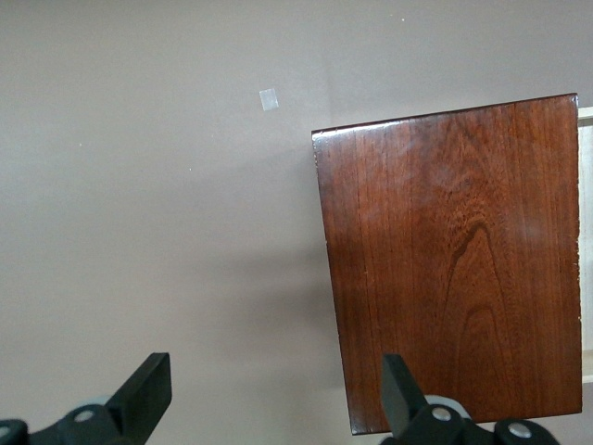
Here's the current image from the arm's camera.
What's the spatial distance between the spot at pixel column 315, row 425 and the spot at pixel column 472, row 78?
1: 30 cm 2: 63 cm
2
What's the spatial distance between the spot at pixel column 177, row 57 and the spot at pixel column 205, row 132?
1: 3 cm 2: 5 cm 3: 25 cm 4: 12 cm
4
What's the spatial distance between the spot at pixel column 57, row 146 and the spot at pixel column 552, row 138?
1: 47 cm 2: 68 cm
2
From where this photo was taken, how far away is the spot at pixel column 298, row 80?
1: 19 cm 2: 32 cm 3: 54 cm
3
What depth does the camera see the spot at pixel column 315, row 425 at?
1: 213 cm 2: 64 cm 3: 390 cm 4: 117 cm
2
